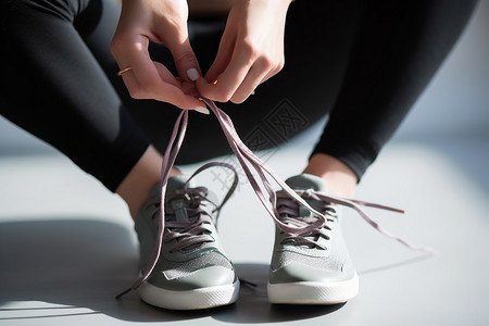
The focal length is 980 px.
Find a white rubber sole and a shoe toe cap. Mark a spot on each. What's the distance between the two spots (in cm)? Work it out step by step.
White rubber sole: at (189, 297), depth ≈ 98.9 cm
Shoe toe cap: at (193, 278), depth ≈ 99.7 cm
Offset across the image ≈ 1.8 cm
Depth offset = 99.7 − 98.9 = 0.8 cm
Total distance = √(offset across the image² + depth offset²) = √(1.8² + 0.8²) = 2.0 cm
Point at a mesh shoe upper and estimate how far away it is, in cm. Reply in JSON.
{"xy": [310, 243], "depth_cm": 105.5}
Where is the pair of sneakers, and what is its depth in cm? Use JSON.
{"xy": [215, 272], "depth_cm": 100.6}
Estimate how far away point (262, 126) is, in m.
1.348
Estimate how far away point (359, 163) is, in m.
1.180
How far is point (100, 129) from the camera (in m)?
1.135
